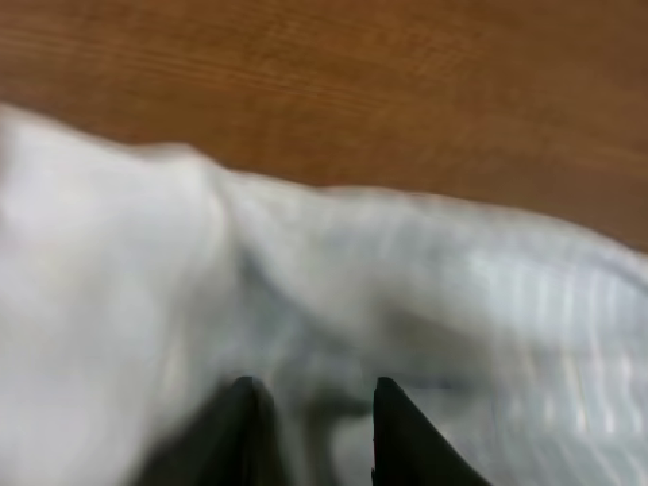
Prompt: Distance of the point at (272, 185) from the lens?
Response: Roughly 0.112 m.

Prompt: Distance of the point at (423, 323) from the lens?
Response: Roughly 0.122 m.

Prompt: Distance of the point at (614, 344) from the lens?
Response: Roughly 0.151 m.

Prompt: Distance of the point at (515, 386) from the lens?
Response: Roughly 0.132 m.

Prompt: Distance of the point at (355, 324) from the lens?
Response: Roughly 0.115 m.

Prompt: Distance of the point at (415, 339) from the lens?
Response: Roughly 0.121 m.

